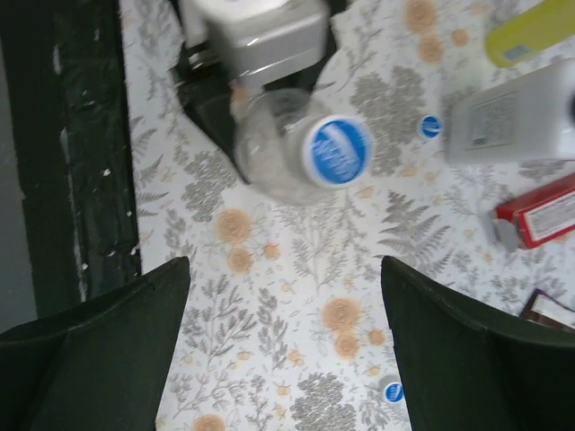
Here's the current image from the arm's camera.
The depth of the red box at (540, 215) is 400 mm.
The depth of the blue-topped bottle cap at (338, 144) is 134 mm.
The depth of the white bottle at (519, 120) is 302 mm.
